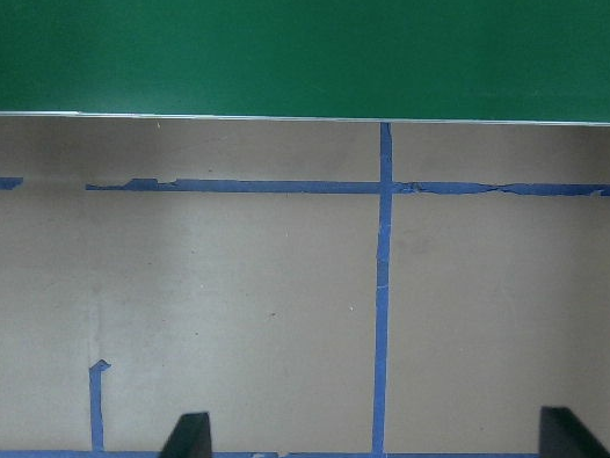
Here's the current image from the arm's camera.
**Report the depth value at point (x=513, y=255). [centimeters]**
45.3 centimeters or so.

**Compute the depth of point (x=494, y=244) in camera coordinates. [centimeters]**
45.2 centimeters.

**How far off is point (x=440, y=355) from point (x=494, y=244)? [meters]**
About 0.108 meters, straight-line.

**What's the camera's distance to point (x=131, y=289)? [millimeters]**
Roughly 469 millimeters from the viewpoint.

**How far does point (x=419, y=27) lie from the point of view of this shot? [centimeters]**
It's 36.4 centimeters away.

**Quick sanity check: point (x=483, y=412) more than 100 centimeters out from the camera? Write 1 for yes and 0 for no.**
0

